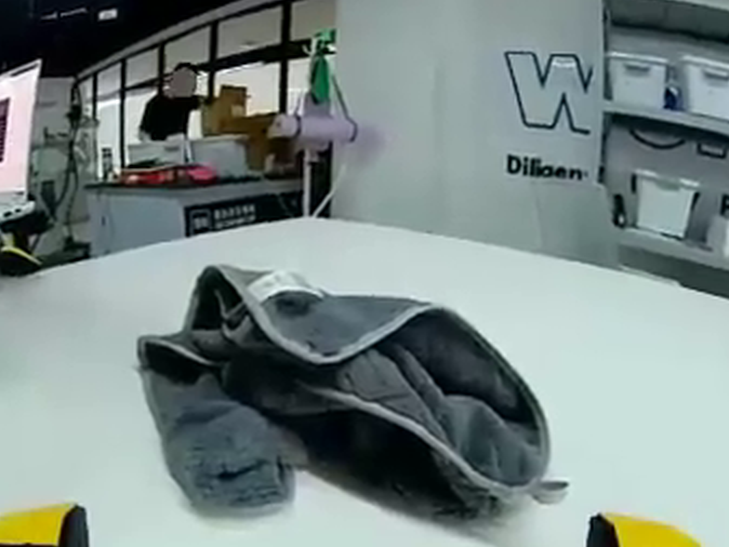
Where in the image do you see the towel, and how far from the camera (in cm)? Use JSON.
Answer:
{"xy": [338, 381], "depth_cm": 26.4}

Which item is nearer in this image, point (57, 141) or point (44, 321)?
point (44, 321)

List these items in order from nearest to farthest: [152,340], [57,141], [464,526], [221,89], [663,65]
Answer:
[464,526] < [152,340] < [663,65] < [221,89] < [57,141]

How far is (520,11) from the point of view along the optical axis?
2.238 meters

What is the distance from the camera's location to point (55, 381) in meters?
0.343

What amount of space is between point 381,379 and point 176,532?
0.151 meters

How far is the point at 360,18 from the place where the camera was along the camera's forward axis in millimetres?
2659

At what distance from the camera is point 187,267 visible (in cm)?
73.2

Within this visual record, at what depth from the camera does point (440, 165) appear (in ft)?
8.776

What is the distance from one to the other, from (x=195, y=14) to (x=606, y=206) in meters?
4.444

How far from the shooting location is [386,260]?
0.810 meters

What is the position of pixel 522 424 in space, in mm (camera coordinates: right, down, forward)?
(120, 112, 316)

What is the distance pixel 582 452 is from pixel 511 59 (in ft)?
8.436

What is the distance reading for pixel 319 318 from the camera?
0.301 metres

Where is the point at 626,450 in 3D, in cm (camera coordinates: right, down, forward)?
(20.3, 13.2, 29.0)

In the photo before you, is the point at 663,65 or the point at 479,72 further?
the point at 479,72

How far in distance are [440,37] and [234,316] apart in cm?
263.3

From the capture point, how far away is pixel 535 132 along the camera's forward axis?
7.872ft
